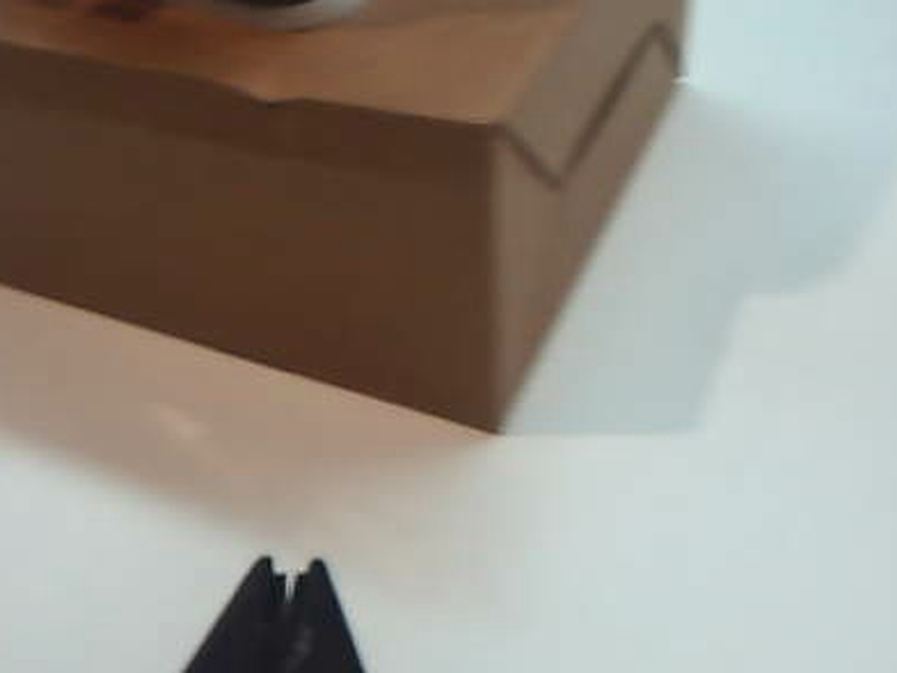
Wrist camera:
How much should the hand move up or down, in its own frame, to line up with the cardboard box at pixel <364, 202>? down: 4.0 cm
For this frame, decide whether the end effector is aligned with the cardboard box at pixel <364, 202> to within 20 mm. no
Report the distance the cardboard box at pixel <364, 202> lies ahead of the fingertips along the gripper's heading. 13.4 cm
